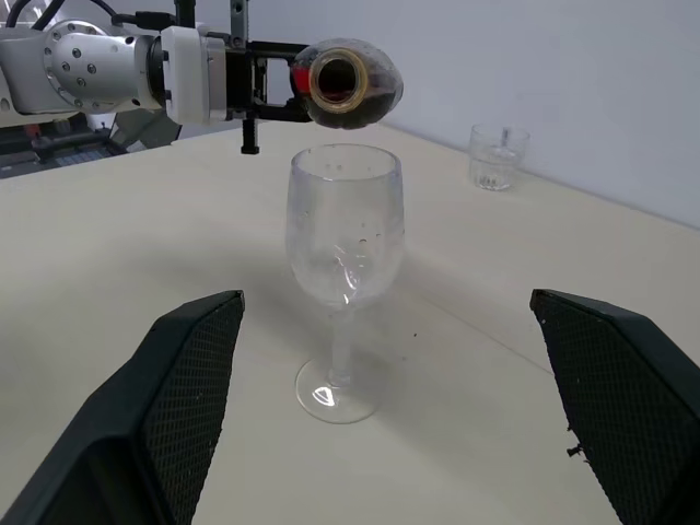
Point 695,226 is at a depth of 0.562 m.
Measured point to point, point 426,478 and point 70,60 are 0.351 m apart.
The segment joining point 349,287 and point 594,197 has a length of 0.543 m.
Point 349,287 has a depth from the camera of 0.241 m.
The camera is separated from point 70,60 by 0.277 m.
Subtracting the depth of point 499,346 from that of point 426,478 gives -0.101 m.
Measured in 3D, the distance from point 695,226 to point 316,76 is 0.580 m.
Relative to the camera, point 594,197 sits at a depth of 0.629 m.
